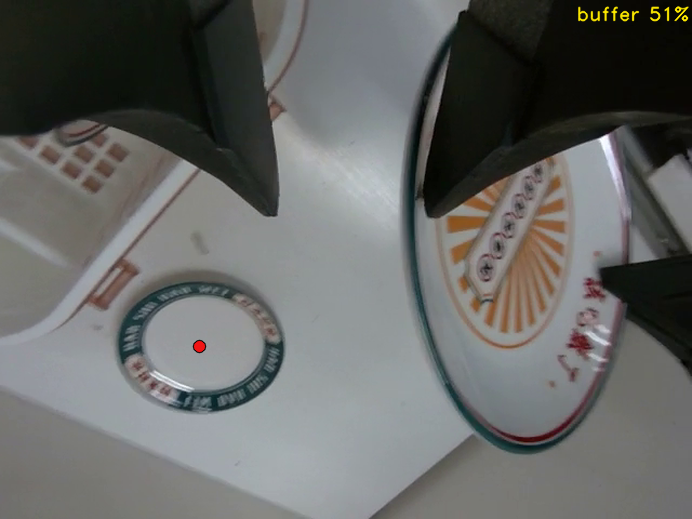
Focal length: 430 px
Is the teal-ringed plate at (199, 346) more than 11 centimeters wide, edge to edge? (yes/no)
Yes.
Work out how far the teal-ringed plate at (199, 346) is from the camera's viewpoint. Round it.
54 centimeters.
